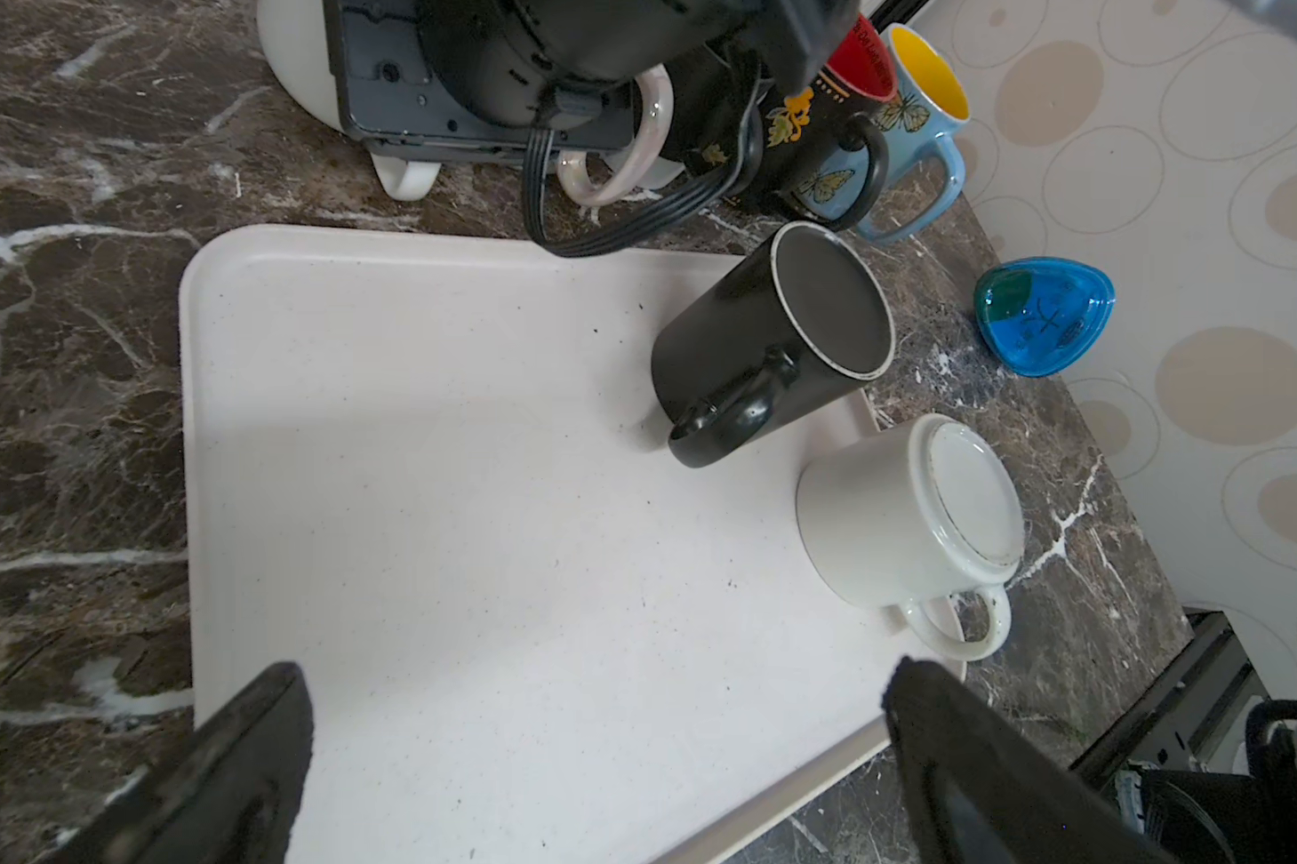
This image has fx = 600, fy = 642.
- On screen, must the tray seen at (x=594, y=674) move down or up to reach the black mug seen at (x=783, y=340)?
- up
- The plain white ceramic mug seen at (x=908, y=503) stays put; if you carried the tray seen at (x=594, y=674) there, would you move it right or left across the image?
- right
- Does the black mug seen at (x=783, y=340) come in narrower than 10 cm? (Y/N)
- Y
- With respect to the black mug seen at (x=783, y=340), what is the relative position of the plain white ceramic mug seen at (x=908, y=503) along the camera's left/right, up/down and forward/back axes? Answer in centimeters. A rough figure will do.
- right: 7 cm / down: 7 cm / forward: 2 cm
